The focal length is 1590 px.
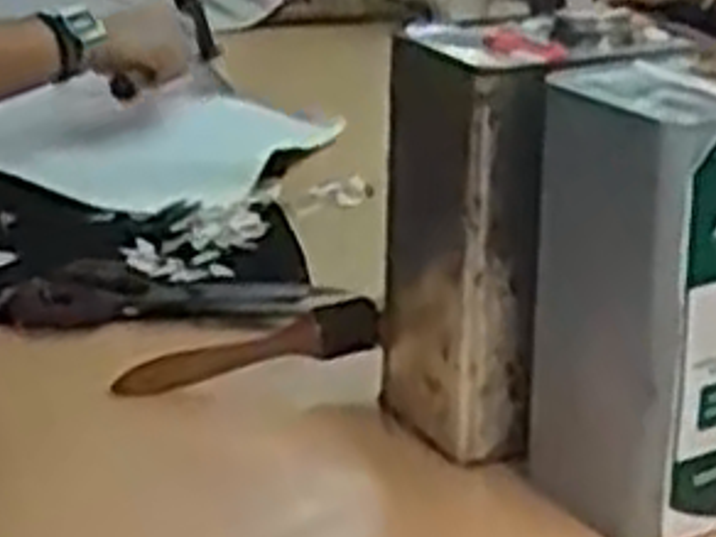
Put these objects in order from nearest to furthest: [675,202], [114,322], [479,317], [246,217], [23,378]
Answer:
1. [675,202]
2. [479,317]
3. [23,378]
4. [114,322]
5. [246,217]

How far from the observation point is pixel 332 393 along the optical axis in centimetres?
95.9

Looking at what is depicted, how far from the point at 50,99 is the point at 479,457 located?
0.588 meters

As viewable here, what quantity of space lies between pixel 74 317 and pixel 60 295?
0.018 meters

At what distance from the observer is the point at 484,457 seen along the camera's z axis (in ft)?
2.927

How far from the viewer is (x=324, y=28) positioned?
1.883 metres

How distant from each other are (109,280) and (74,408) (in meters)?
0.168

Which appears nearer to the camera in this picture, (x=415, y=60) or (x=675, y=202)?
(x=675, y=202)

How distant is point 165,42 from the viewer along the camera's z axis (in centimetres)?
130.3

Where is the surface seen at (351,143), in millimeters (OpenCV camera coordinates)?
(-5, -111, 1402)

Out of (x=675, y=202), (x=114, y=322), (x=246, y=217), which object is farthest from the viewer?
(x=246, y=217)

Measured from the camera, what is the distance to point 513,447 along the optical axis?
2.914 ft

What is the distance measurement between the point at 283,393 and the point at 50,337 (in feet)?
0.601

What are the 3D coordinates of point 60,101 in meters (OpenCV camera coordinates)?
(-0.250, -0.140, 1.335)

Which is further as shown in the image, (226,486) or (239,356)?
(239,356)

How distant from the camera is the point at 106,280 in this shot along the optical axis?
1.073 metres

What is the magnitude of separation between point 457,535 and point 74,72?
0.627m

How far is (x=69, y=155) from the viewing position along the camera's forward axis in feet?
4.367

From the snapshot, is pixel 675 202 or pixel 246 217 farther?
pixel 246 217

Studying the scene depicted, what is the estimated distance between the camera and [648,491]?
2.651ft

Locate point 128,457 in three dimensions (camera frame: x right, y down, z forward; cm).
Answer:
(-12.6, 10.4, 87.9)

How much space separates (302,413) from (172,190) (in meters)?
0.452

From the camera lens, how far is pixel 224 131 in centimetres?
137.4
